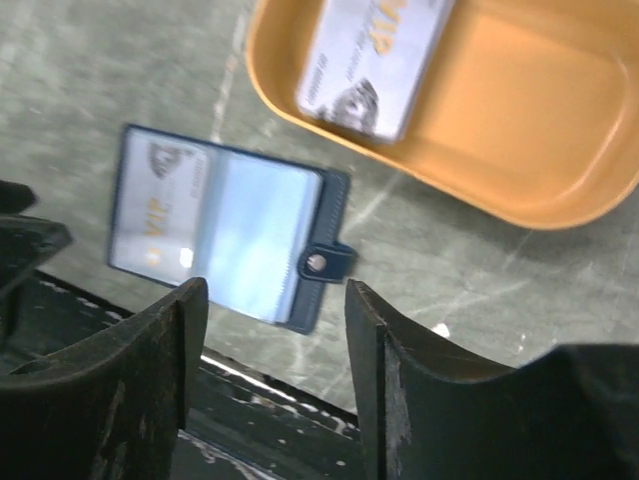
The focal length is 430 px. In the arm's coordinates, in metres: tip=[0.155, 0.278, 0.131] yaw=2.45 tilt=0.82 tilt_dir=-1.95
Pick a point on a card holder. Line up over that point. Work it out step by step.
Card holder: pixel (227, 215)
Going straight down, the gripper lands at: (345, 250)
Offset right in the picture ≈ -0.075 m
Offset up in the picture ≈ 0.020 m
Picture right, in the arm's axes = (cos(yaw), sin(yaw)) = (cos(2.45), sin(2.45)) = (-0.770, 0.638)
Picture up, in the arm's axes = (-sin(yaw), cos(yaw)) = (-0.638, -0.770)
Move = offset right × picture right + offset up × picture up = -0.075 × (-0.770, 0.638) + 0.020 × (-0.638, -0.770) = (0.045, -0.063) m
Target = tip + move = (0.155, 0.278) + (0.045, -0.063) = (0.200, 0.215) m
Length of the move = √(0.045² + (-0.063)²) = 0.077 m
Lined up before moving (within 0.02 m)? 0.077 ≥ 0.02, so no
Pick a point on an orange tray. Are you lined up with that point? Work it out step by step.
Orange tray: pixel (556, 94)
Going straight down, the gripper lands at: (345, 250)
Offset right in the picture ≈ 0.107 m
Offset up in the picture ≈ 0.083 m
Picture right, in the arm's axes = (cos(yaw), sin(yaw)) = (cos(2.45), sin(2.45)) = (-0.770, 0.638)
Picture up, in the arm's axes = (-sin(yaw), cos(yaw)) = (-0.638, -0.770)
Move = offset right × picture right + offset up × picture up = 0.107 × (-0.770, 0.638) + 0.083 × (-0.638, -0.770) = (-0.135, 0.004) m
Target = tip + move = (0.155, 0.278) + (-0.135, 0.004) = (0.020, 0.282) m
Length of the move = √((-0.135)² + 0.004²) = 0.135 m
Lined up (within 0.02 m)? 0.135 ≥ 0.02, so no
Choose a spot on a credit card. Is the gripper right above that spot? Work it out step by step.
Credit card: pixel (376, 35)
Going straight down, the gripper lands at: (345, 250)
Offset right in the picture ≈ 0.020 m
Offset up in the picture ≈ 0.112 m
Picture right, in the arm's axes = (cos(yaw), sin(yaw)) = (cos(2.45), sin(2.45)) = (-0.770, 0.638)
Picture up, in the arm's axes = (-sin(yaw), cos(yaw)) = (-0.638, -0.770)
Move = offset right × picture right + offset up × picture up = 0.020 × (-0.770, 0.638) + 0.112 × (-0.638, -0.770) = (-0.087, -0.073) m
Target = tip + move = (0.155, 0.278) + (-0.087, -0.073) = (0.068, 0.205) m
Length of the move = √((-0.087)² + (-0.073)²) = 0.114 m
Lined up (within 0.02 m)? 0.114 ≥ 0.02, so no
